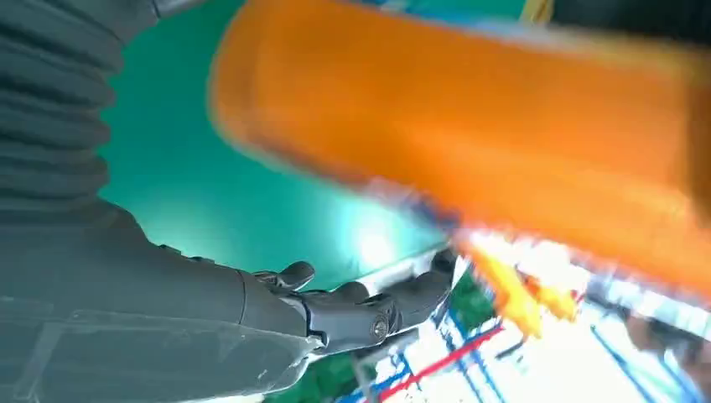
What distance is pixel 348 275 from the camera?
744mm

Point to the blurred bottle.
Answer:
(469, 143)

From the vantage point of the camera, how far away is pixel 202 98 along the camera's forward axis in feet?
1.010

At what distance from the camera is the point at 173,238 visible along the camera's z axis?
43.3 centimetres

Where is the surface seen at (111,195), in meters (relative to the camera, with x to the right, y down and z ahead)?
(-0.235, -0.008, 0.346)

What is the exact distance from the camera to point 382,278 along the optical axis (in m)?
0.835

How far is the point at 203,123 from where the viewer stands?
32.7 cm

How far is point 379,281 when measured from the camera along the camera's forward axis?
84.8 centimetres

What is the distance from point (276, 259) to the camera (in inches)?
22.51

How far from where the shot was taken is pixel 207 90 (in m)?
0.303
